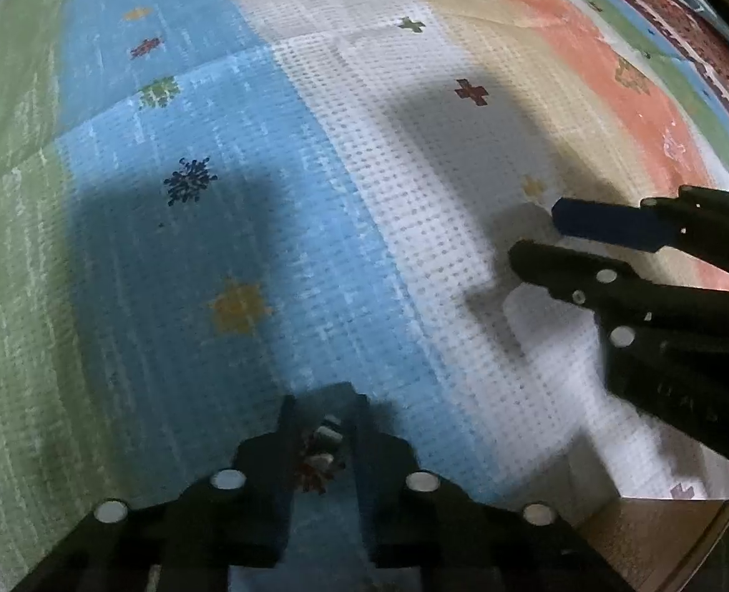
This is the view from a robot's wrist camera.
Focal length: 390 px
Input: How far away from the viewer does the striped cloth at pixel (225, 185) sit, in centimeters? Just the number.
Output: 13.9
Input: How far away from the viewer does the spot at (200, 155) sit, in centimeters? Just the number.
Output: 14.1
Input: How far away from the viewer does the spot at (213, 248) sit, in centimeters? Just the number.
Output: 13.1
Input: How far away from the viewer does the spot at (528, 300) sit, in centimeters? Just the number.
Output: 14.4
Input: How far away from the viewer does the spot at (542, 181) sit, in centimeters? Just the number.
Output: 16.3
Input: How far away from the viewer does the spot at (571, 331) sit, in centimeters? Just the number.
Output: 14.3
